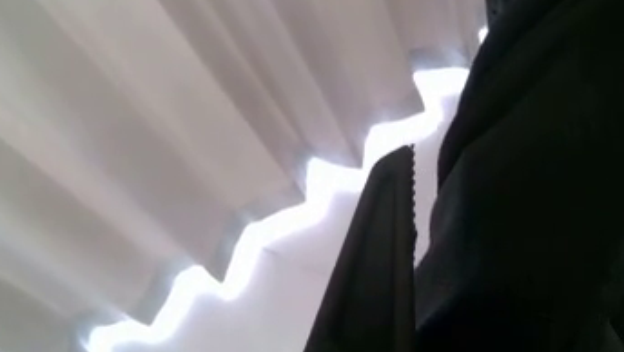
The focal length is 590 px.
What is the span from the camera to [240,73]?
4.473 feet

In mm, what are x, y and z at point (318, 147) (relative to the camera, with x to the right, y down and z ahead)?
(20, -72, 1547)

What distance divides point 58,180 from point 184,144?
268 mm

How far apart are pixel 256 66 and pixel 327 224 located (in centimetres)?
40.0

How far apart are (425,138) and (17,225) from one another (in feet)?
3.032

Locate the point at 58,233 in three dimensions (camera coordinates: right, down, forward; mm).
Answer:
(-549, 127, 1377)

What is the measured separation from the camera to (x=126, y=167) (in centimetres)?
136.5

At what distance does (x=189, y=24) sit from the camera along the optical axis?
47.98 inches

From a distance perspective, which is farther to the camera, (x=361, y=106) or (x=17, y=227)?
(x=361, y=106)

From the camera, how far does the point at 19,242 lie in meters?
1.338

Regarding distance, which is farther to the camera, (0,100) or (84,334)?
(84,334)

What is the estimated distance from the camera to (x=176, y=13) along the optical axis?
1190 mm

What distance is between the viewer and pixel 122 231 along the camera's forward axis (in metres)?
1.469

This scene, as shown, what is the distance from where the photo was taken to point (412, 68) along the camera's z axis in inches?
63.11

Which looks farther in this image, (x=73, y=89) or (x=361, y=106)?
(x=361, y=106)

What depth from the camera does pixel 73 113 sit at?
1246mm

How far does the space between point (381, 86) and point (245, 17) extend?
1.542 ft

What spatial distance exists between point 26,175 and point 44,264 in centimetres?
23.9

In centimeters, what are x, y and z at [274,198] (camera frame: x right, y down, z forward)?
(-8.9, 5.8, 151.8)

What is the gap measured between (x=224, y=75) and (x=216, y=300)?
0.513m

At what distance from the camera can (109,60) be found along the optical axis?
1201 mm
